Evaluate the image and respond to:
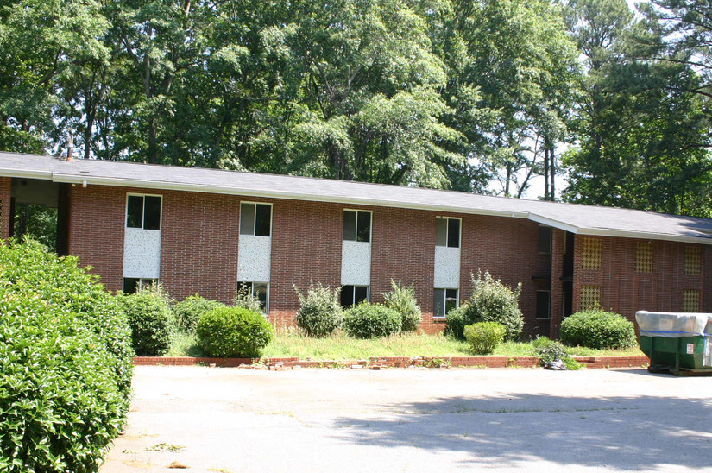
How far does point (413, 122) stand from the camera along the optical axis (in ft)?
121

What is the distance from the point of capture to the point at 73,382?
4463 millimetres

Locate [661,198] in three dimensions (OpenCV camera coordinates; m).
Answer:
(17.83, -2.24, 39.81)

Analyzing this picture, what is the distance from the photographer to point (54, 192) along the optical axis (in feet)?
82.6

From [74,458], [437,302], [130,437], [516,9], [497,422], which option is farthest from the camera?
[516,9]

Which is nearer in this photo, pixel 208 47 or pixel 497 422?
pixel 497 422

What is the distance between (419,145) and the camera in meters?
37.3

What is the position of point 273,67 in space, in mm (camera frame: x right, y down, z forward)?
(-4553, -9294, 38631)

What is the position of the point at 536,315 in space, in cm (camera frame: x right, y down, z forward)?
(730, 320, 2763)

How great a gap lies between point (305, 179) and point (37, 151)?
48.4ft

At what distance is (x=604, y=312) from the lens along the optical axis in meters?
23.4

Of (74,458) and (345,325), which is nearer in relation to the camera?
(74,458)

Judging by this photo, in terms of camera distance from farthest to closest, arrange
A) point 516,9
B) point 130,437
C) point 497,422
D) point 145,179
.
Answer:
point 516,9 > point 145,179 > point 497,422 > point 130,437

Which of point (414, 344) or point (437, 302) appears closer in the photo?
point (414, 344)

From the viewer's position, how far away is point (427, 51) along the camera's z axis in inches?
1588

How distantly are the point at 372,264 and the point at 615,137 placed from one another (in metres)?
26.5

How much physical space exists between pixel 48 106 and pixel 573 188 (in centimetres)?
3370

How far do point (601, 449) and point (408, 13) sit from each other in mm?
33348

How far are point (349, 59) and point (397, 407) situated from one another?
28827mm

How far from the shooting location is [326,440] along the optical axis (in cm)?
888

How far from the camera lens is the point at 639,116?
41287 millimetres

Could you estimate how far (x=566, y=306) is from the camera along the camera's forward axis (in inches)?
1046

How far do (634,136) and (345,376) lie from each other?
115 ft
